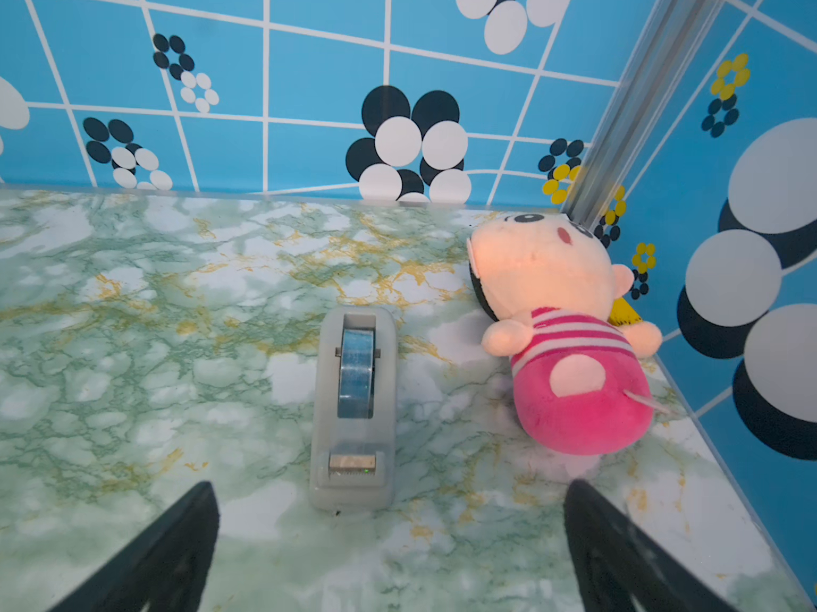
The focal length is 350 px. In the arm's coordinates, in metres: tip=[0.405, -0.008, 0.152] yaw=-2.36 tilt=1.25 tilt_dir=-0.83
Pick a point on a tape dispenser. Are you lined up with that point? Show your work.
Tape dispenser: at (354, 406)
Going straight down, the gripper lands at: (364, 585)
Error right in the picture ≈ -0.011 m
Error up in the picture ≈ 0.078 m
Picture right, in the arm's axes = (cos(yaw), sin(yaw)) = (cos(-2.36), sin(-2.36)) = (-0.710, -0.704)
Picture up, in the arm's axes = (-sin(yaw), cos(yaw)) = (0.704, -0.710)
Move = error right × picture right + error up × picture up = -0.011 × (-0.710, -0.704) + 0.078 × (0.704, -0.710) = (0.063, -0.048) m
New position = tip + move = (0.405, -0.008) + (0.063, -0.048) = (0.468, -0.056) m
Distance to move = √(0.063² + (-0.048)²) = 0.079 m
Lined up (within 0.02 m)? 0.079 ≥ 0.02, so no
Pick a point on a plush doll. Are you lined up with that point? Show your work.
Plush doll: at (570, 345)
Going straight down, the gripper lands at: (364, 585)
Error right in the picture ≈ 0.122 m
Error up in the picture ≈ 0.106 m
Picture right, in the arm's axes = (cos(yaw), sin(yaw)) = (cos(-2.36), sin(-2.36)) = (-0.710, -0.704)
Picture up, in the arm's axes = (-sin(yaw), cos(yaw)) = (0.704, -0.710)
Move = error right × picture right + error up × picture up = 0.122 × (-0.710, -0.704) + 0.106 × (0.704, -0.710) = (-0.012, -0.161) m
New position = tip + move = (0.405, -0.008) + (-0.012, -0.161) = (0.393, -0.169) m
Distance to move = √((-0.012)² + (-0.161)²) = 0.161 m
Lined up (within 0.02 m)? 0.161 ≥ 0.02, so no
